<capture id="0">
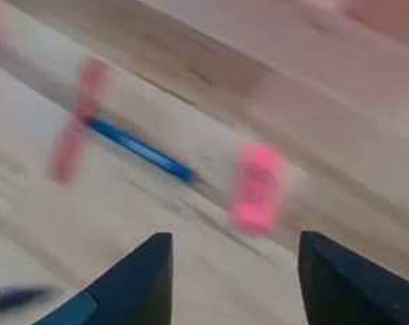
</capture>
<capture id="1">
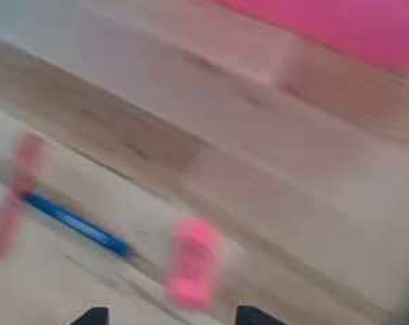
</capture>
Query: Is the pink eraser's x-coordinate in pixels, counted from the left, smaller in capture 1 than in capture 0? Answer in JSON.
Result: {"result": "yes"}
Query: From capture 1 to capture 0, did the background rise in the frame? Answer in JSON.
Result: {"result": "yes"}
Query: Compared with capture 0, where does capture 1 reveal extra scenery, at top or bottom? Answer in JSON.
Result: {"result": "top"}
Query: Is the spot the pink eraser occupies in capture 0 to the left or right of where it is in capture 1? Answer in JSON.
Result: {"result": "right"}
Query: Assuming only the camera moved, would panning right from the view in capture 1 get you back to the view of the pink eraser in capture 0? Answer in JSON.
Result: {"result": "no"}
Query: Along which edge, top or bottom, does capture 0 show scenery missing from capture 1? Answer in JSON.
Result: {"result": "bottom"}
